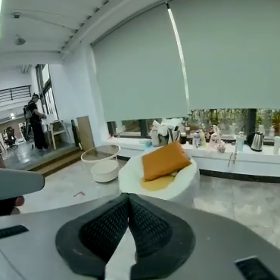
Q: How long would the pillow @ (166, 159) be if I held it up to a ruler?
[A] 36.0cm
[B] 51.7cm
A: B
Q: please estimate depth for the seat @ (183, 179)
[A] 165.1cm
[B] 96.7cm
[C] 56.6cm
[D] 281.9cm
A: B
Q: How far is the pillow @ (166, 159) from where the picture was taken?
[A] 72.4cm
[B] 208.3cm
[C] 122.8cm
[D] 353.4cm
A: C
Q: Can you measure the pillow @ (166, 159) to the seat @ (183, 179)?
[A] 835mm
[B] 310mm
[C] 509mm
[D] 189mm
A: B
